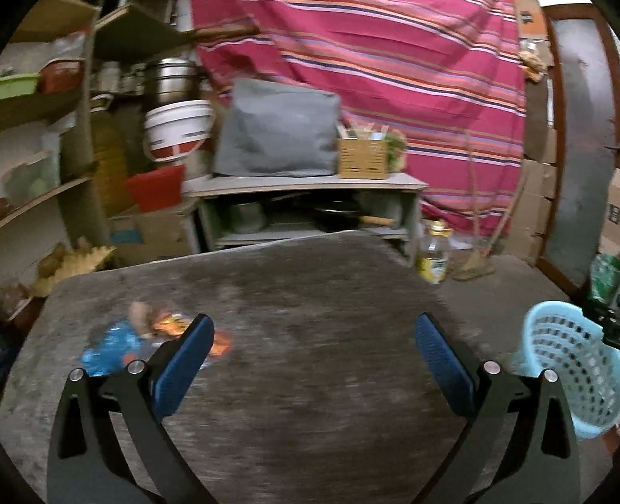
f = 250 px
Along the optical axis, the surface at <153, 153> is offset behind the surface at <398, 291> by 46.3 cm.
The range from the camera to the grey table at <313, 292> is 33.4 cm.
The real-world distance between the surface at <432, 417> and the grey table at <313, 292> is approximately 22.1 cm.
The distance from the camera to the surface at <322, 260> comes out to 40.4 cm.
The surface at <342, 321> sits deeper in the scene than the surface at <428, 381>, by 8.8 cm.
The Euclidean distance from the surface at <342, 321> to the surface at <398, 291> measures 9.5 cm.
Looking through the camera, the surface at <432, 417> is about 15.9 cm away.
